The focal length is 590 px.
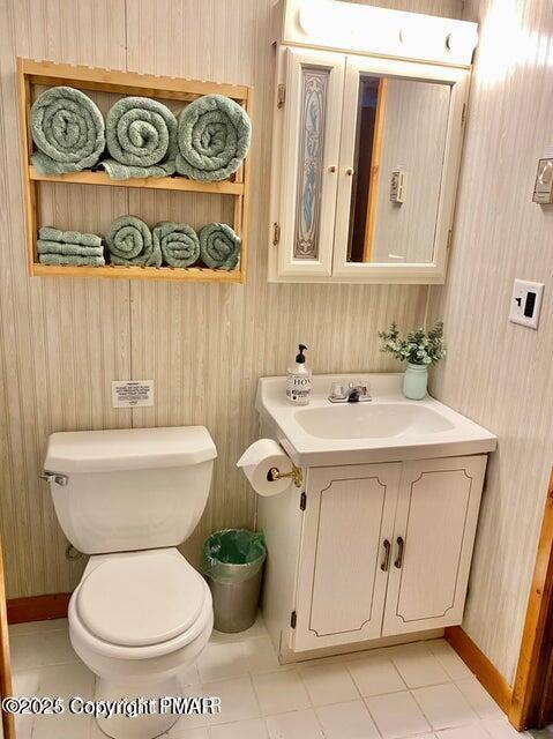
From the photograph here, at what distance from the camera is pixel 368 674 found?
196 centimetres

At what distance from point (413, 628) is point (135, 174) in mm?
1688

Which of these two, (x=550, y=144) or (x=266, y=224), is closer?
(x=550, y=144)

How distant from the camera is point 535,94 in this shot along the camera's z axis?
164 centimetres

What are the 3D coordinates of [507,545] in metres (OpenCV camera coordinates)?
(0.71, 0.54, 1.82)

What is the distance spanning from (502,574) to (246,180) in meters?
1.45

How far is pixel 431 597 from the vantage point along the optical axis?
77.5 inches

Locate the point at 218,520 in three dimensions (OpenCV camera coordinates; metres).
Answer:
(-0.22, 0.57, 2.23)

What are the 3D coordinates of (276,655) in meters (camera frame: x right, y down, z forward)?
(0.00, 0.97, 2.01)

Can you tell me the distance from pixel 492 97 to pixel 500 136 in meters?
0.14

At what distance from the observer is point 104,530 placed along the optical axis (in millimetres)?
1861

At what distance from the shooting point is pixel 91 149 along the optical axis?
1.64m

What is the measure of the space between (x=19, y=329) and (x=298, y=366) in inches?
35.7

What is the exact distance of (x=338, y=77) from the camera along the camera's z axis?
71.2 inches

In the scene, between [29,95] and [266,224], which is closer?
[29,95]

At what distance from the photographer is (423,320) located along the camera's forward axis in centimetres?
223

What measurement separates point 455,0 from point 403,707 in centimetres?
229

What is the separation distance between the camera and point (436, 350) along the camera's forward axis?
6.93 ft

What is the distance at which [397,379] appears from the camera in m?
2.22

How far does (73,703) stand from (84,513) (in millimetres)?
561
